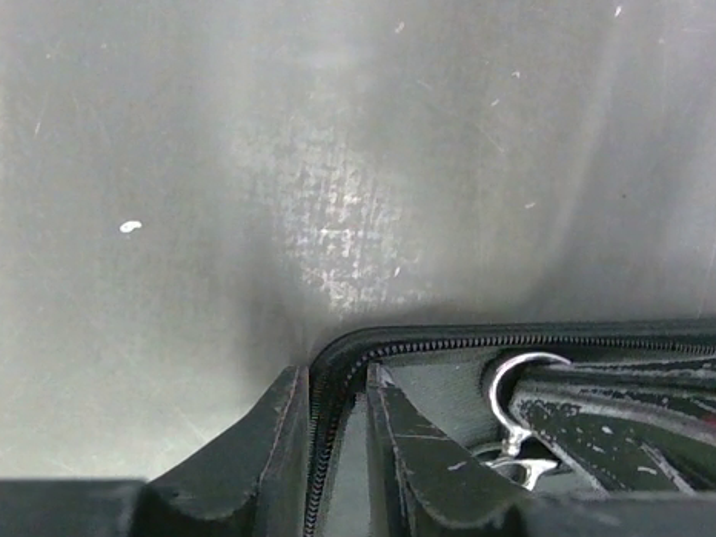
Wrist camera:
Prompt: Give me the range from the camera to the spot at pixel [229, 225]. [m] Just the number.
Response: 0.131

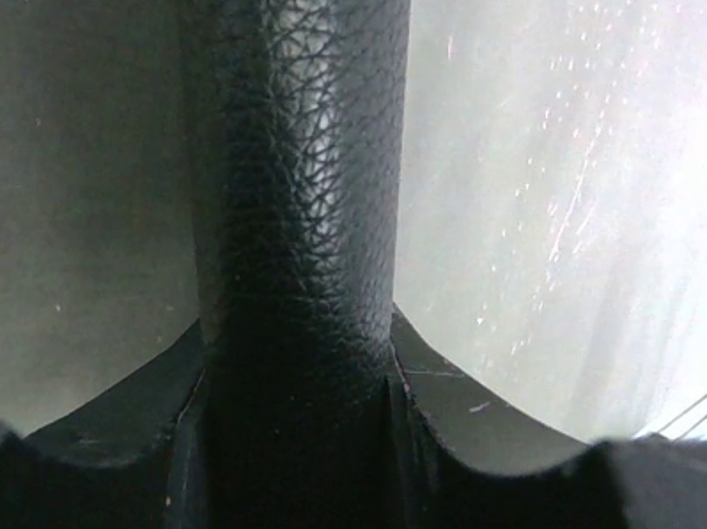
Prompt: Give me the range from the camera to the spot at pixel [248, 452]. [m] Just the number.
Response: 0.093

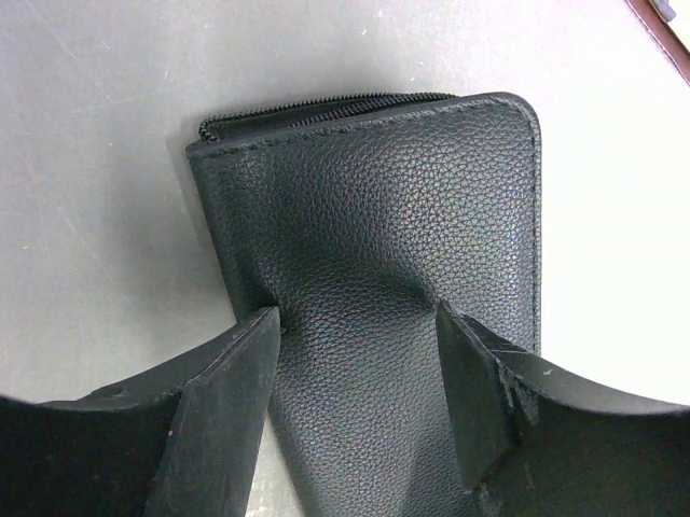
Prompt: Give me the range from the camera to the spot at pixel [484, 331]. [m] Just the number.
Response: 0.113

